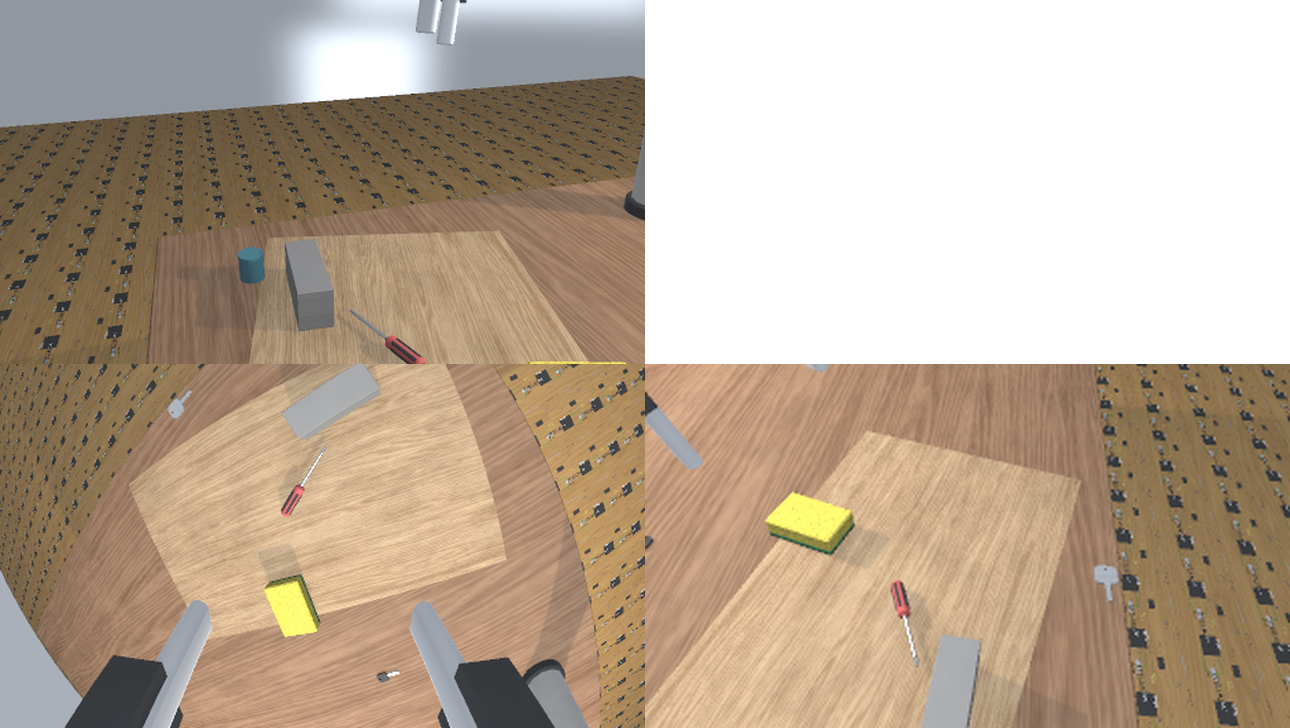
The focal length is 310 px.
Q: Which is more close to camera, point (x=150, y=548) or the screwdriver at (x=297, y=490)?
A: The screwdriver at (x=297, y=490)
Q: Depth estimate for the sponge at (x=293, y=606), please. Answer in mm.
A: 453 millimetres
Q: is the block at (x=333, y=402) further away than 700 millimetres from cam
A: Nope
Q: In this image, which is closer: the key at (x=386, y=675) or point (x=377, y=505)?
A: Point (x=377, y=505)
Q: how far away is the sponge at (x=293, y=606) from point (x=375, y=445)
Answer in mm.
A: 258 millimetres
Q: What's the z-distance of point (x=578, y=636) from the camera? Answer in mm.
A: 388 millimetres
